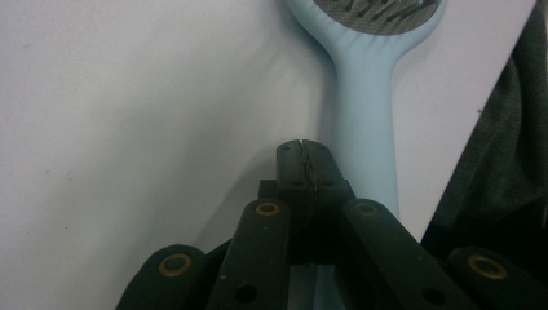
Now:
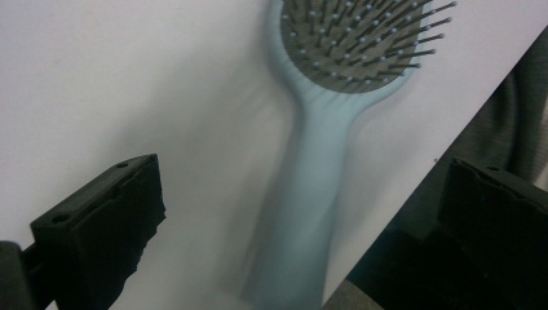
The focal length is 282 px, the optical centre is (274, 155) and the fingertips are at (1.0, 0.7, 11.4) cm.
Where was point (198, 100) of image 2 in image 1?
[208, 73]
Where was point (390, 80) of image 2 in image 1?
[429, 16]
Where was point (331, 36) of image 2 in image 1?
out of view
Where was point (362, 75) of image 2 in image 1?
[400, 10]
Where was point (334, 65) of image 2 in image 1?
[365, 3]
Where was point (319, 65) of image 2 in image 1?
[350, 5]
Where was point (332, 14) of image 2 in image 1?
out of view
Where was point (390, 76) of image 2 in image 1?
[431, 8]
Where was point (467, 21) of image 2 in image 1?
out of view
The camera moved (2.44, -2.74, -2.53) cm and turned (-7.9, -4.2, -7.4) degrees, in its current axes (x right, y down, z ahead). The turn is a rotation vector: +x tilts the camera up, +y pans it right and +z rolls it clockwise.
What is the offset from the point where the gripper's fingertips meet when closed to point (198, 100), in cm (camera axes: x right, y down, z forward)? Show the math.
Same point in image 1: (208, 73)
Lens distortion: small
Corrected for the turn = (208, 73) rotated by (7.9, 4.2, 7.4) degrees = (241, 23)
Shift in y = 23 - 100 = -77 px
Pixels from centre = 23 - 155 = -132 px
Depth = (focal length * move down - pixels from centre * move ahead) / shift = (282 * (-2.74) - (-132) * (-2.53)) / (-77) = (-772.68 - 333.96) / (-77) = -1106.64 / (-77) = 14.4 cm
Right of the camera = (x - centre x) * depth / focal length = (198 - 274) * 14.4 / 282 = -3.9 cm
Down from the camera = (y - centre y) * depth / focal length = (100 - 155) * 14.4 / 282 = -2.8 cm
From the fingertips = (right, down, depth) - fingertips = (-3.9, -2.8, 14.4) - (1.0, 0.7, 11.4) = (-4.9, -3.5, 3.0) cm
Between the fingers? no
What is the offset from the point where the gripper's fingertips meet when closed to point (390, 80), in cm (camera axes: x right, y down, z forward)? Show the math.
Same point in image 1: (429, 16)
Lens distortion: small
Corrected for the turn = (429, 16) rotated by (7.9, 4.2, 7.4) degrees = (493, -18)
Shift in x = 493 - 390 = 103 px
Pixels from centre = 493 - 274 = 219 px
Depth = (focal length * move right - pixels from centre * move ahead) / shift = (282 * 2.44 - 219 * (-2.53)) / 103 = (688.08 - (-554.07)) / 103 = 1242.15 / 103 = 12.1 cm
Right of the camera = (x - centre x) * depth / focal length = (390 - 274) * 12.1 / 282 = 5.0 cm
Down from the camera = (y - centre y) * depth / focal length = (80 - 155) * 12.1 / 282 = -3.2 cm
From the fingertips = (right, down, depth) - fingertips = (5.0, -3.2, 12.1) - (1.0, 0.7, 11.4) = (4.0, -3.9, 0.7) cm
Between the fingers? no
